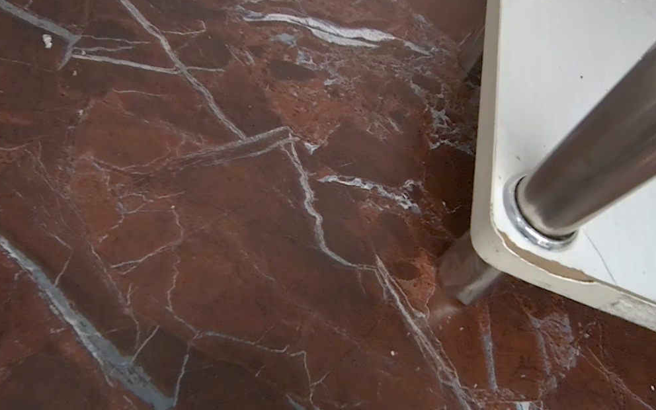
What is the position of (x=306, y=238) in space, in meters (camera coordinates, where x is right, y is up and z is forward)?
(-0.009, -0.015, 0.208)

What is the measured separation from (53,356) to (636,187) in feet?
0.655

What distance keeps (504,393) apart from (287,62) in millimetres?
198

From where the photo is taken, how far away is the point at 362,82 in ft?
0.879

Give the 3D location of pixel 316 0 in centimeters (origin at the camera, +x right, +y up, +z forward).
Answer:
(-0.7, 12.6, 29.4)

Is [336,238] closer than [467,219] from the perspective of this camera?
Yes

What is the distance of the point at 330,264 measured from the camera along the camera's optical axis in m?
0.205

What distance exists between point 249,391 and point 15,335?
8.4cm

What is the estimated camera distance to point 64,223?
0.604 ft

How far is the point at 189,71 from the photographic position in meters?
0.239

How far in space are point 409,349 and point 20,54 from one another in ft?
0.730

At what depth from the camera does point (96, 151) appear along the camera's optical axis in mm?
203

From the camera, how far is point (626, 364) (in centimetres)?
21.9

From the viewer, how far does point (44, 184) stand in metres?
0.190

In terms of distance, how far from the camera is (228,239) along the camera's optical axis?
0.198 m

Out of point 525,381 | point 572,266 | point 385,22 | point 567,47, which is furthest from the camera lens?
point 385,22

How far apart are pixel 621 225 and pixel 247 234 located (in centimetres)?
15.6

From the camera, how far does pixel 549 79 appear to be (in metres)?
0.207

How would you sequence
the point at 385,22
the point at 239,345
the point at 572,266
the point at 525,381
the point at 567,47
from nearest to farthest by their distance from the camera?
the point at 572,266 < the point at 239,345 < the point at 525,381 < the point at 567,47 < the point at 385,22

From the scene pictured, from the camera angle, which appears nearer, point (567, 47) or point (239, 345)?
point (239, 345)

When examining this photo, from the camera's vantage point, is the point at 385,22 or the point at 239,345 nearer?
the point at 239,345

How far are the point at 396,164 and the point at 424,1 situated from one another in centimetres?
15.1

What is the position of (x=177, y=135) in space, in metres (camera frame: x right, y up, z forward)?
(-0.072, 0.032, 0.218)
